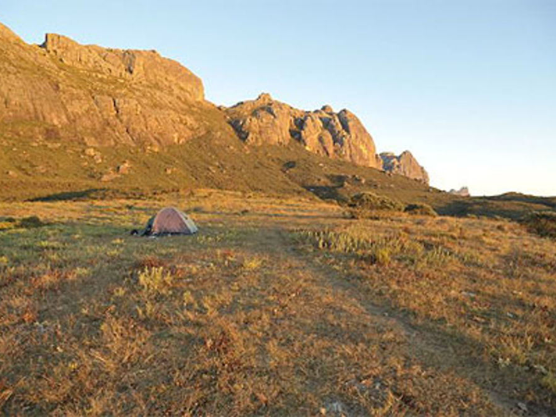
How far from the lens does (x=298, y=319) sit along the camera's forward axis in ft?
18.4

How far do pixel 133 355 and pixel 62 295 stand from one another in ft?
11.7

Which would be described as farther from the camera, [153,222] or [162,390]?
[153,222]

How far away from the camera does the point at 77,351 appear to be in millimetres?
4198

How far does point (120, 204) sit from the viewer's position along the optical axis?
1336 inches

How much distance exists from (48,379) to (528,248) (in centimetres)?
1747

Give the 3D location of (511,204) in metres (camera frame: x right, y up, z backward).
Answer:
(61.75, 1.04, -75.10)

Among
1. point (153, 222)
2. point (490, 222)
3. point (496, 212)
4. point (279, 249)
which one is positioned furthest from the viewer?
point (496, 212)

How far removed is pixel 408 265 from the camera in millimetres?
9258

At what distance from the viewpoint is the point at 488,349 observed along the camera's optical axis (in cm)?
474

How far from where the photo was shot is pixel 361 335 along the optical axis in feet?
16.9

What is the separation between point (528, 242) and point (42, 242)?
2352 centimetres

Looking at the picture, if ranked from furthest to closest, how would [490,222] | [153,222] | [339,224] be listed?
1. [490,222]
2. [339,224]
3. [153,222]

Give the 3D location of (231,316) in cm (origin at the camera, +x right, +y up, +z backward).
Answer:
(-95, -218, -550)

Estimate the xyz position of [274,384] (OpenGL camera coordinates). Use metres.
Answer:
(-0.06, -2.41, -3.76)

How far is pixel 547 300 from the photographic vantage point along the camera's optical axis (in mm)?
6934

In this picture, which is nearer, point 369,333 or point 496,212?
point 369,333

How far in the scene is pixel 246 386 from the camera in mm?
3705

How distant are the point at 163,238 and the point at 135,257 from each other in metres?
4.43

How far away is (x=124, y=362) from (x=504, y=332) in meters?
6.72

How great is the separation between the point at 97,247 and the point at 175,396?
991 cm

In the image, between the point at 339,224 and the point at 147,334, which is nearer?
the point at 147,334

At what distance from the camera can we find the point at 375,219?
22.1 m
